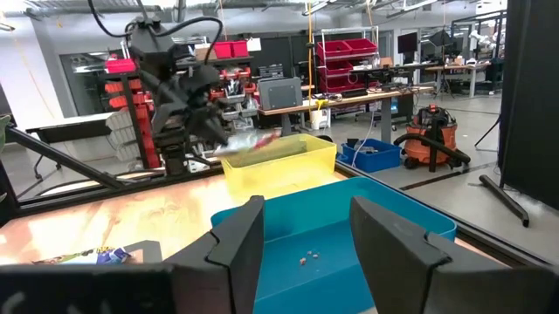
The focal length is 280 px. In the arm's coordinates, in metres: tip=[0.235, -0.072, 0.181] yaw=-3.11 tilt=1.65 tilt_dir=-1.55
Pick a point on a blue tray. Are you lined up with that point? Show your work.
Blue tray: at (320, 287)
Going straight down, the gripper lands: below the picture
Offset right in the picture ≈ 0.011 m
Offset up in the picture ≈ 0.123 m
Picture right, in the arm's axes = (cos(yaw), sin(yaw)) = (cos(-3.11), sin(-3.11)) = (-1.000, -0.032)
Picture up, in the arm's axes = (-sin(yaw), cos(yaw)) = (0.032, -1.000)
Move = offset right × picture right + offset up × picture up = 0.011 × (-1.000, -0.032) + 0.123 × (0.032, -1.000) = (-0.007, -0.123) m
New position = tip + move = (0.235, -0.072) + (-0.007, -0.123) = (0.228, -0.195) m
Distance to move = √((-0.007)² + (-0.123)²) = 0.123 m
Lined up (within 0.02 m)? 0.123 ≥ 0.02, so no
